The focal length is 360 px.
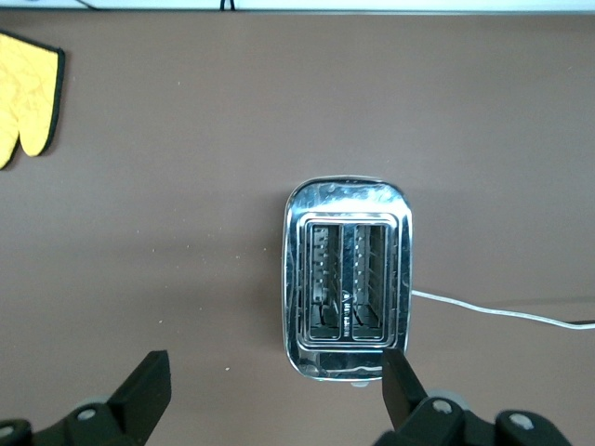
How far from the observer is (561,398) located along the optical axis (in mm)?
615

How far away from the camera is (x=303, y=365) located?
435mm

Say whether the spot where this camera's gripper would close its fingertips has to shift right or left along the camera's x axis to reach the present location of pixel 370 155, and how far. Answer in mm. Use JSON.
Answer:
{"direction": "right", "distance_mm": 129}

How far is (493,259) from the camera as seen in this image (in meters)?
0.605

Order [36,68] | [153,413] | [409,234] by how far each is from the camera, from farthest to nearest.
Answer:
1. [36,68]
2. [409,234]
3. [153,413]

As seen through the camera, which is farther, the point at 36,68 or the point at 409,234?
the point at 36,68

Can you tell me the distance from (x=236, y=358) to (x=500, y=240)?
49.2 cm

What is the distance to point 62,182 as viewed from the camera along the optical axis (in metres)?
0.604

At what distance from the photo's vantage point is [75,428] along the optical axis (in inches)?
3.86

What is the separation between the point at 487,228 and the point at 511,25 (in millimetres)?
336

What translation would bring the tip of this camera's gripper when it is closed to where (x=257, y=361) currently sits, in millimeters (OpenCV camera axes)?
(-63, 177, 454)

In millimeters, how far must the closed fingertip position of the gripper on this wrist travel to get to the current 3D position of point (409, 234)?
303

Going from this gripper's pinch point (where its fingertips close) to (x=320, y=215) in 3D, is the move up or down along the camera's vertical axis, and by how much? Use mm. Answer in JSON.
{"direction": "up", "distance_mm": 71}

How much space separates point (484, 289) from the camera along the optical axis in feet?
1.991

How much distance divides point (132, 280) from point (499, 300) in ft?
2.052

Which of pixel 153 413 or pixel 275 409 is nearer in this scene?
pixel 153 413

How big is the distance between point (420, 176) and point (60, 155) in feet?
1.990

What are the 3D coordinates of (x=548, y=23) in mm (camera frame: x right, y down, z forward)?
(410, -330, 587)

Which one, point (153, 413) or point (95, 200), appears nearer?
point (153, 413)

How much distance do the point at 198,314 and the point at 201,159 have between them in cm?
26.3

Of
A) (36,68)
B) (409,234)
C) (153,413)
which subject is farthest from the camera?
(36,68)

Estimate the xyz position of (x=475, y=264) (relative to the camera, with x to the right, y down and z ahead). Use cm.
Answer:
(29.7, 6.7, 60.5)

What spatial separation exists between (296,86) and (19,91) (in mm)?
456

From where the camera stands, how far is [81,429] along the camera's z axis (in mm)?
97

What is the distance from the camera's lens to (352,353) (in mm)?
433

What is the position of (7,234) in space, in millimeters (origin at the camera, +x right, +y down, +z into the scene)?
(-498, 17, 608)

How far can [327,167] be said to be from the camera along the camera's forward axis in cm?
60.1
